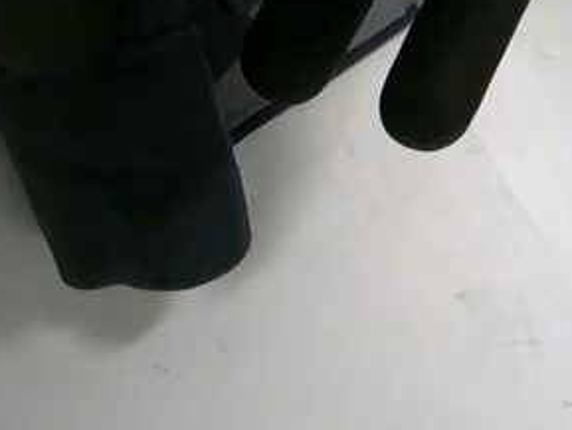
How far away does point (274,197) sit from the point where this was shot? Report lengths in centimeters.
18.8
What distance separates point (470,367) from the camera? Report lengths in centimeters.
21.0
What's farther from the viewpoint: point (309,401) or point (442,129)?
point (309,401)
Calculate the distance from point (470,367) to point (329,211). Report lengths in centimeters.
5.4
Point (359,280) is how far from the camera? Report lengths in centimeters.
19.5
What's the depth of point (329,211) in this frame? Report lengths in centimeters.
19.8
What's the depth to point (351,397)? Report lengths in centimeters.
18.1
